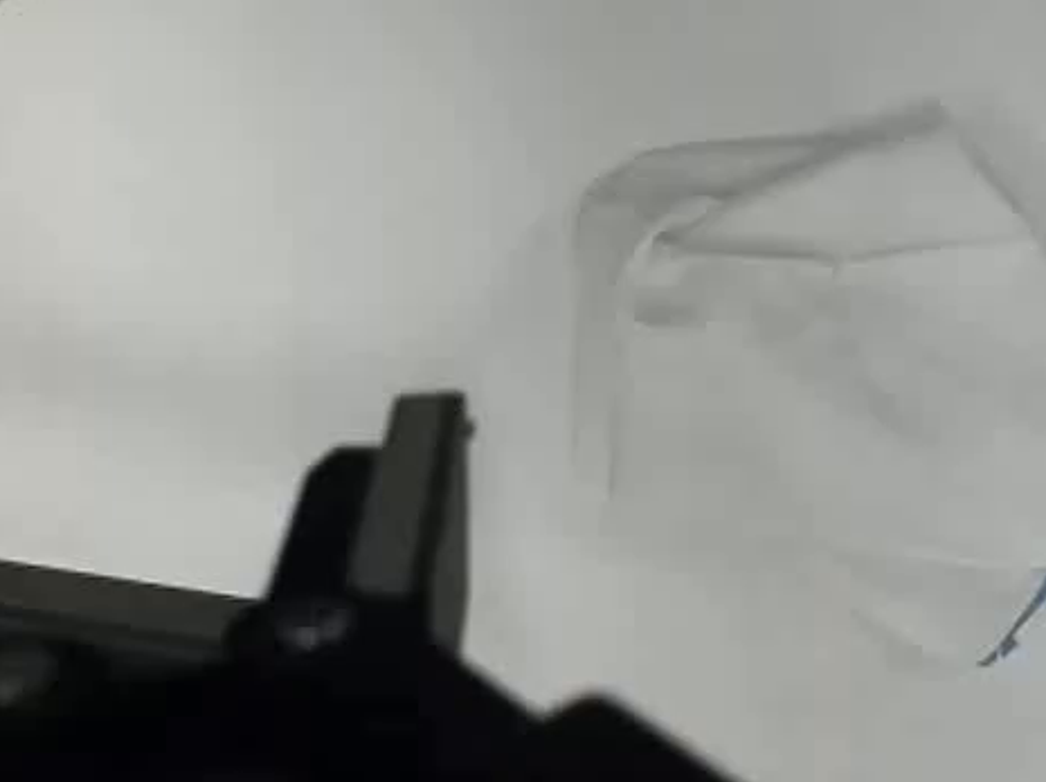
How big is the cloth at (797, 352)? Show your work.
Actual size ~ 27.8 cm
Edge pixels: (643, 156), (1018, 632)
Size in the image = sqrt((1018 - 643)**2 + (632 - 156)**2) = 606 px
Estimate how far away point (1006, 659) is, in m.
0.764
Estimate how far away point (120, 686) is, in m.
0.111
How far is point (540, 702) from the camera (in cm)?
73.3
